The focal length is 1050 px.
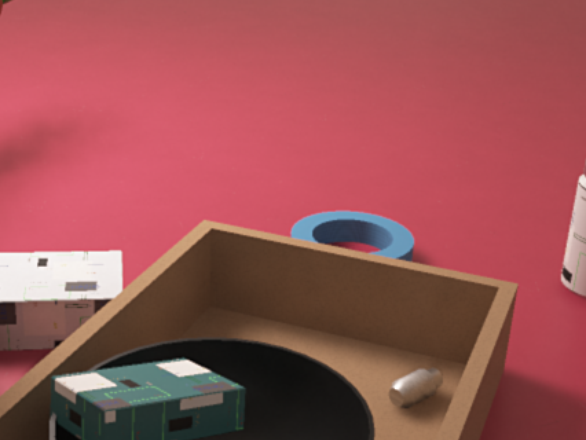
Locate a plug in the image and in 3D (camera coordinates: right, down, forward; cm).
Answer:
[416,387], at (8.8, 12.0, 74.5)

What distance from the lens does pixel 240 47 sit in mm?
1666

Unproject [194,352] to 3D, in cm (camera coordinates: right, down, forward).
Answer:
(-6.6, 8.9, 69.8)

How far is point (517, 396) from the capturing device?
780 mm

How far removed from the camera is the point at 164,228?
1022 millimetres

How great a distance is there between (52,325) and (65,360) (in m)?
0.149

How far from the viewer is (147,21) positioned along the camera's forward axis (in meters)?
1.788

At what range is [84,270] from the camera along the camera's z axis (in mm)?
838

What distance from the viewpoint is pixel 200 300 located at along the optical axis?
2.803 ft

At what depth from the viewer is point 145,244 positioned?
98.9cm

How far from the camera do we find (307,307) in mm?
845

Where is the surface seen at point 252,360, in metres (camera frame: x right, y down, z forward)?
(-0.027, 0.095, 0.700)

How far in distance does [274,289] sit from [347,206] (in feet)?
0.879

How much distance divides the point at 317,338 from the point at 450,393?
122 mm
